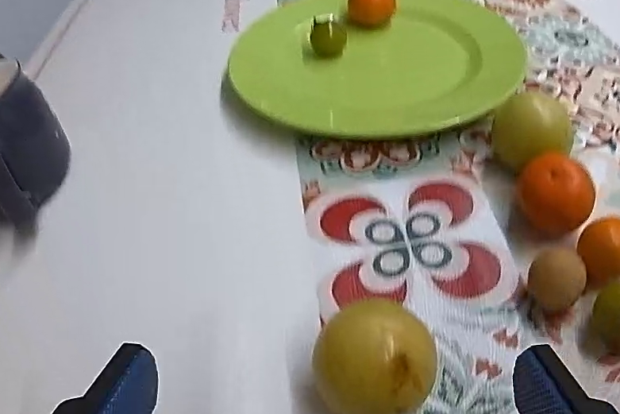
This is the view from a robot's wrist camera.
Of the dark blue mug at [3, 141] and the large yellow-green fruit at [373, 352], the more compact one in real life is the large yellow-green fruit.
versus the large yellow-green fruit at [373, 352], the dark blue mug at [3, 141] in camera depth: farther
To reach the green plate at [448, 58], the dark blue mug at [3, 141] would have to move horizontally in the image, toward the right.
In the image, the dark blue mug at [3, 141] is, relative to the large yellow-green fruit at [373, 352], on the left.
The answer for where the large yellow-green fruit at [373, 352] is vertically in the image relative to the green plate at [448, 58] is down.
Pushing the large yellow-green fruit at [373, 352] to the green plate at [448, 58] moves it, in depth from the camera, farther
